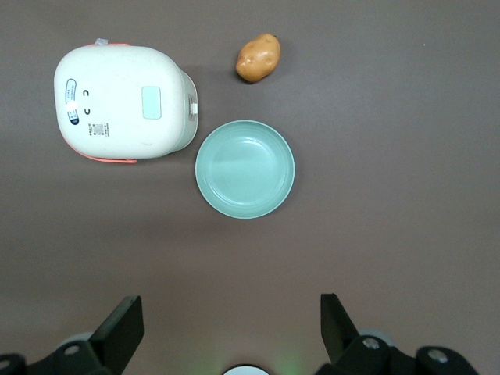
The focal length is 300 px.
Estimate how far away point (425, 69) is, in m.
0.578
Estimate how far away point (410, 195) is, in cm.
62.3
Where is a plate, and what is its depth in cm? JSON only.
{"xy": [245, 164], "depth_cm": 61.7}
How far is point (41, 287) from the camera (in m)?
0.686
